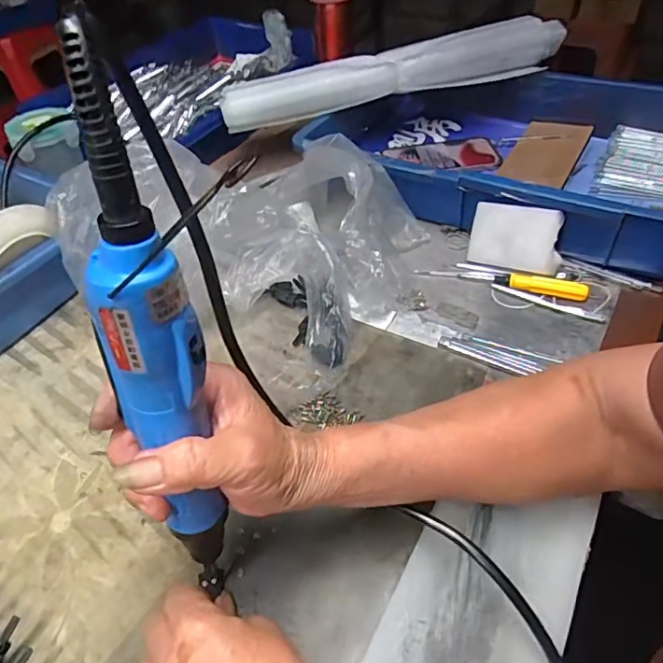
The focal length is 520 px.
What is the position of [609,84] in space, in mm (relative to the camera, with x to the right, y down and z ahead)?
(322, -289, 604)

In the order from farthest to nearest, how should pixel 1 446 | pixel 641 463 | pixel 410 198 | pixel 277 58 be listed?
1. pixel 277 58
2. pixel 410 198
3. pixel 1 446
4. pixel 641 463

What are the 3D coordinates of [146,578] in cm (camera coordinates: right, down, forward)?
(-12.3, 16.3, 34.9)

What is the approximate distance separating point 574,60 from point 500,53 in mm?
972

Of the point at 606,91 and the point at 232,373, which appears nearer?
the point at 232,373

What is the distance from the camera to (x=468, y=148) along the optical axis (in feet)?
2.160

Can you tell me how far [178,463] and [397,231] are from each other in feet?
1.331

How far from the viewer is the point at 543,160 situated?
0.633 m

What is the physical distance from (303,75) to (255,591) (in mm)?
541

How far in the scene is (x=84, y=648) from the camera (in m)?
0.324

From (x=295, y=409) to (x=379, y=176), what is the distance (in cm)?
24.6

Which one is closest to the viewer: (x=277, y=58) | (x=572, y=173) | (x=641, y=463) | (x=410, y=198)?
(x=641, y=463)

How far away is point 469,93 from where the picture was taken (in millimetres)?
646

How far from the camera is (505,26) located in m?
0.614

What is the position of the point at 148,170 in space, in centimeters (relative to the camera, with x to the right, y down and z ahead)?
(-15.2, -13.5, 42.3)

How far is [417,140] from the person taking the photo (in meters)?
0.714

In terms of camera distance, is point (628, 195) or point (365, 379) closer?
point (365, 379)

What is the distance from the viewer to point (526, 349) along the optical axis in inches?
17.77

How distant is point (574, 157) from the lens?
0.629 metres

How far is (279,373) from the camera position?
0.461 metres

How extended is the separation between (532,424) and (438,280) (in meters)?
0.255

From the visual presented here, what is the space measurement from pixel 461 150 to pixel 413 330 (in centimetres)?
30.1
